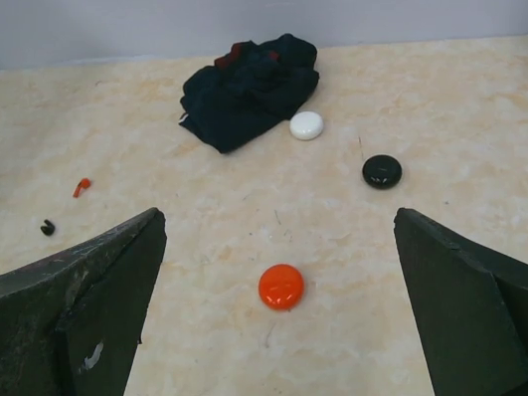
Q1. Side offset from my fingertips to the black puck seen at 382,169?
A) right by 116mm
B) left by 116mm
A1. A

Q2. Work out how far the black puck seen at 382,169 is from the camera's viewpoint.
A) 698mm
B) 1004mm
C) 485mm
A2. C

